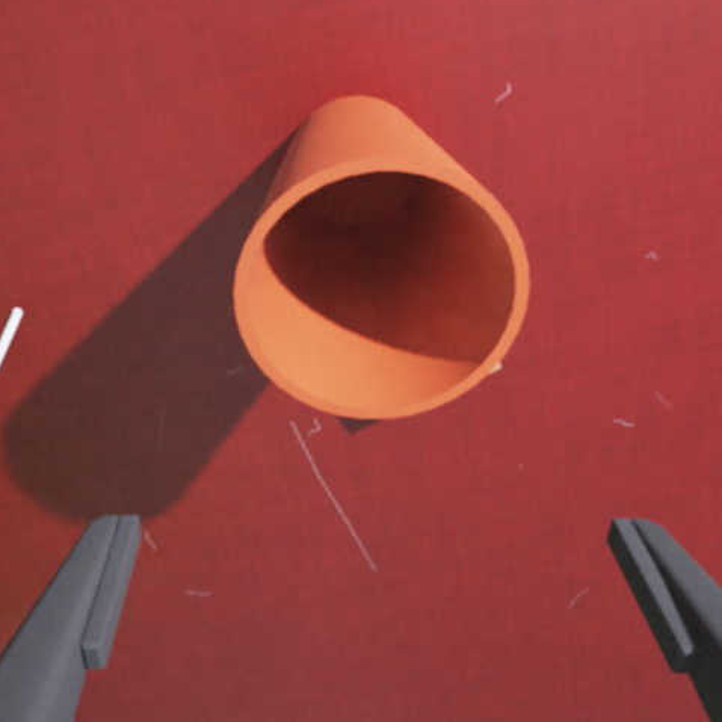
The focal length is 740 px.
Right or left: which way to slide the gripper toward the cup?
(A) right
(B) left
(A)

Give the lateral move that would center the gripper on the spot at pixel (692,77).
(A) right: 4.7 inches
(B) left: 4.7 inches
(A)

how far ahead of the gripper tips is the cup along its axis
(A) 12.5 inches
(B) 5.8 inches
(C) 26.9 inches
(B)

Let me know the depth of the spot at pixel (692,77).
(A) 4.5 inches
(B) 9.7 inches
(B)

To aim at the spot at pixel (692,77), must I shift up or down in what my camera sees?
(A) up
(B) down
(A)

